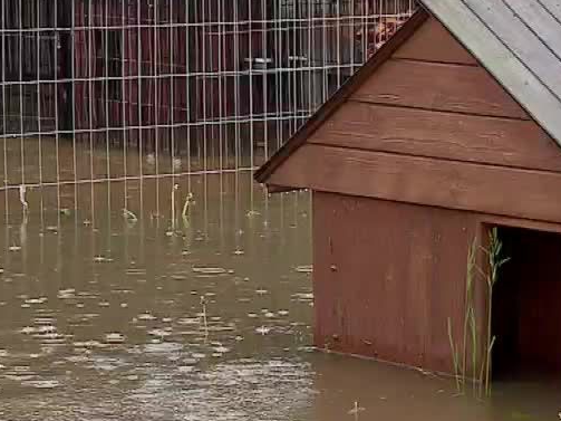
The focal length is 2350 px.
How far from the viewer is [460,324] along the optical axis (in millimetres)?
9991

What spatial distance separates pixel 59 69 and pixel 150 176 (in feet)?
7.99

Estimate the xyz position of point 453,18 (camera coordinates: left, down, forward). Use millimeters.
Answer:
(-719, -798, 9782)

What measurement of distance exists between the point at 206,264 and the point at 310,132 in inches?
114

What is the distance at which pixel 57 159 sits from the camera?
15.8 m

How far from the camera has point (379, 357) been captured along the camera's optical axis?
1049 centimetres

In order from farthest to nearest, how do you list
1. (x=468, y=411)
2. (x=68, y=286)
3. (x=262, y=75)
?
(x=262, y=75) → (x=68, y=286) → (x=468, y=411)

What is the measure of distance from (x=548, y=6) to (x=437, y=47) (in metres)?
0.70

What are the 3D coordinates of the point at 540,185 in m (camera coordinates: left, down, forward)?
(-1.04, -0.10, 9.39)

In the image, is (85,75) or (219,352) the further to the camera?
(85,75)

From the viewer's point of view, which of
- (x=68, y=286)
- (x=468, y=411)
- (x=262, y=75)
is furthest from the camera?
(x=262, y=75)

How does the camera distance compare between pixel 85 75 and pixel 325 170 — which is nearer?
pixel 325 170

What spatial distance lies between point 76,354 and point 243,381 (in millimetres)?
1000

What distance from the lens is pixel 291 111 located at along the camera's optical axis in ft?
55.0

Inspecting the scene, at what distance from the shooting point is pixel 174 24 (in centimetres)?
1651

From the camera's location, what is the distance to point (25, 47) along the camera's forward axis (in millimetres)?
18144

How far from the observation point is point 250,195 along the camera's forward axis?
15.8 metres

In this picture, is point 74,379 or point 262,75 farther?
point 262,75

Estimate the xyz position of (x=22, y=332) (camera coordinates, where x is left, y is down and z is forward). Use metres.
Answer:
(1.24, 0.58, 11.37)

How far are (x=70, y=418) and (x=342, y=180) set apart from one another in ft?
5.54

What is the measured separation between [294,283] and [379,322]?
223cm

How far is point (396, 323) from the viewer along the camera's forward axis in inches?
407

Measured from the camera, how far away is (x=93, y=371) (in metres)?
10.5
